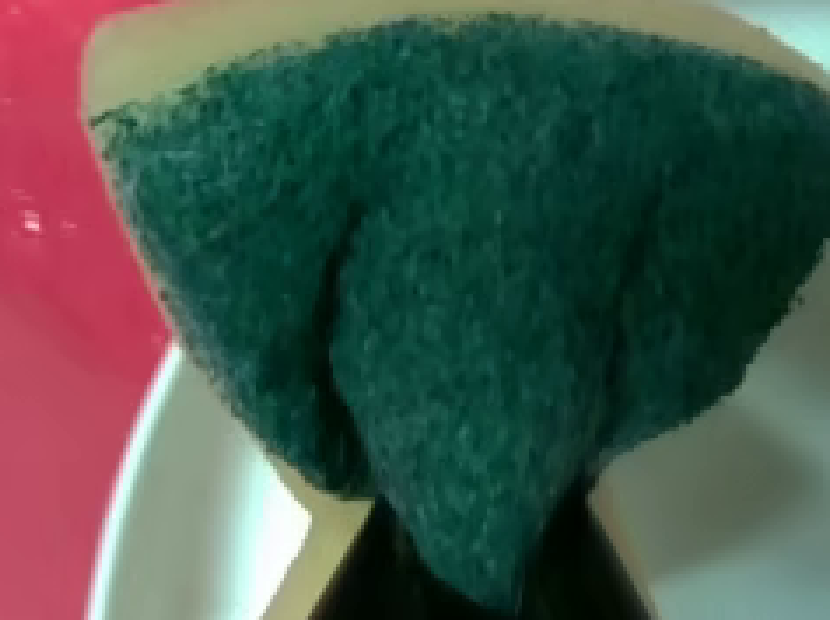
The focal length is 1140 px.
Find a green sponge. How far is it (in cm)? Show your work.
Pixel: (481, 215)
Endpoints: (243, 422), (632, 33)
Apparent span = sqrt((632 - 243)**2 + (422 - 33)**2) = 550 px
Actual span ~ 4.0 cm
Distance from the camera = focal length * actual span / apparent span = 1140 * 4.0 / 550 = 8.3 cm
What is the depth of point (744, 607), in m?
0.15
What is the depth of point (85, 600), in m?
0.14
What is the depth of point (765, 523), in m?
0.15
